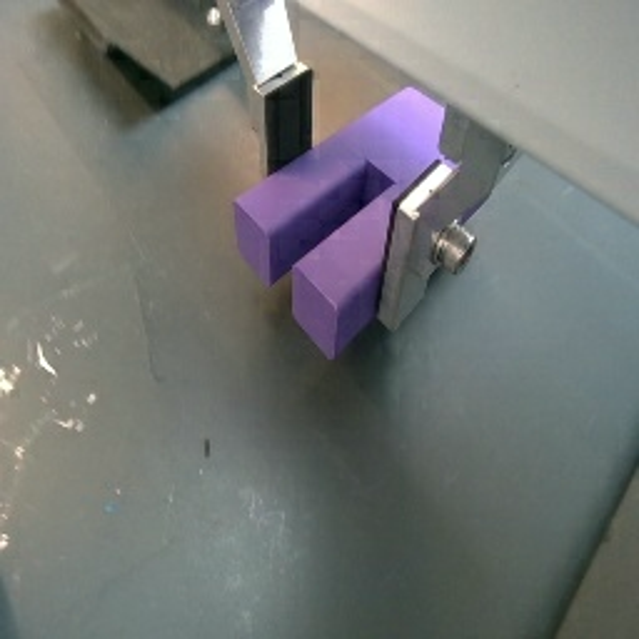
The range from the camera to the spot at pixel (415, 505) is 136 millimetres.
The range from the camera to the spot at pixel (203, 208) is 191 millimetres.
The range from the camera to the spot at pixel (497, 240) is 186 millimetres.
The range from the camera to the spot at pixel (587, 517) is 135 millimetres.
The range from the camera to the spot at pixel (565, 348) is 162 millimetres.
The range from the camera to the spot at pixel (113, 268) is 175 millimetres.
